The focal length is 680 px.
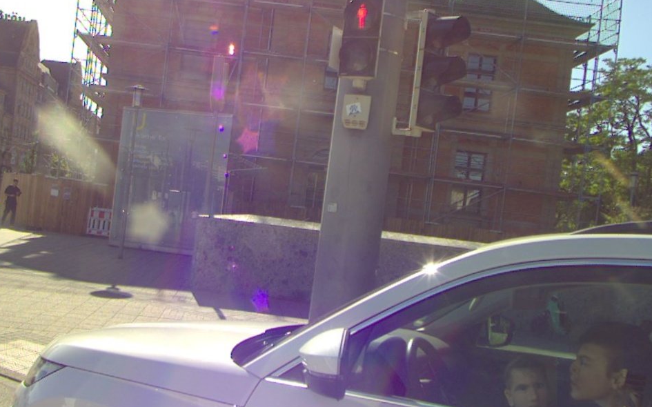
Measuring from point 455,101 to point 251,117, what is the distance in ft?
81.5

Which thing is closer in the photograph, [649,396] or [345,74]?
[649,396]

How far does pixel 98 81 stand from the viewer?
2738 cm

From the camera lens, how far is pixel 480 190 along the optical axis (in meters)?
30.8

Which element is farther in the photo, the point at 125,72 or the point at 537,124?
the point at 537,124

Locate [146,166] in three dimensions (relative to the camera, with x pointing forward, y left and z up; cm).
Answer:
(2016, 546, 110)

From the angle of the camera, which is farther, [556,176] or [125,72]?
[556,176]

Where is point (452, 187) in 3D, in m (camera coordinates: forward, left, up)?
(30.51, -5.32, 0.63)

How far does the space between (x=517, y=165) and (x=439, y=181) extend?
12.6 feet

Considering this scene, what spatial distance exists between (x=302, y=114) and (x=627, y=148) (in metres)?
49.8

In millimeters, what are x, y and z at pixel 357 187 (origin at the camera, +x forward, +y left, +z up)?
(5040, -215, 111)

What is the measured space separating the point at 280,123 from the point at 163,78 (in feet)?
17.9

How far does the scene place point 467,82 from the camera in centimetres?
523

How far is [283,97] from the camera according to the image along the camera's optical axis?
28.8m

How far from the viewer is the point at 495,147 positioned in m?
30.7

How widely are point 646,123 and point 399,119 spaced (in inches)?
2459

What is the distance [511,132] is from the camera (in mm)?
30803

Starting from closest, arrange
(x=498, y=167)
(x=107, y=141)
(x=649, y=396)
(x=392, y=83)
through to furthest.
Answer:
(x=649, y=396) < (x=392, y=83) < (x=107, y=141) < (x=498, y=167)

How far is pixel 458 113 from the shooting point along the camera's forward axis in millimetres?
5055

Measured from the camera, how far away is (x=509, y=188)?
97.2ft

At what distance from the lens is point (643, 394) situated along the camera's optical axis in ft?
9.51

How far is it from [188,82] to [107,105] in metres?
3.60

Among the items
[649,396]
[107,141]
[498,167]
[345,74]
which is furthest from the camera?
[498,167]
